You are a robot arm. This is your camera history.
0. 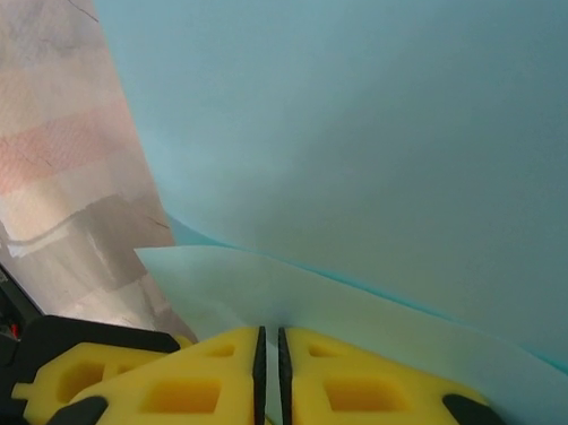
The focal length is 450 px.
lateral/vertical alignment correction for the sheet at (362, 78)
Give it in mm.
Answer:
11 mm right; 59 mm up
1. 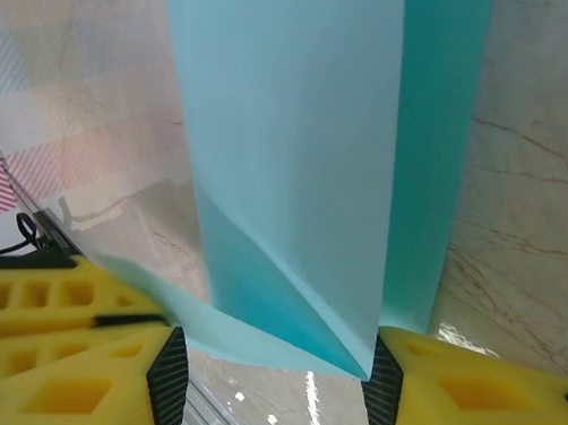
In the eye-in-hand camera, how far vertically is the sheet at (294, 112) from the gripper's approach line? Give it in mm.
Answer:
40 mm up
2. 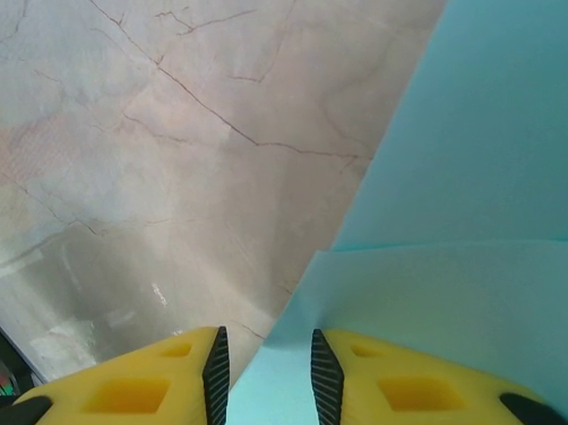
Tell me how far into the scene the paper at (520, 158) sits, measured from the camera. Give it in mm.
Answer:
55 mm
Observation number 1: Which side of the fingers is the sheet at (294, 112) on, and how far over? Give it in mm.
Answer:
5 mm right
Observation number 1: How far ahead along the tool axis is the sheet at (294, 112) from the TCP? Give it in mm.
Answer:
35 mm
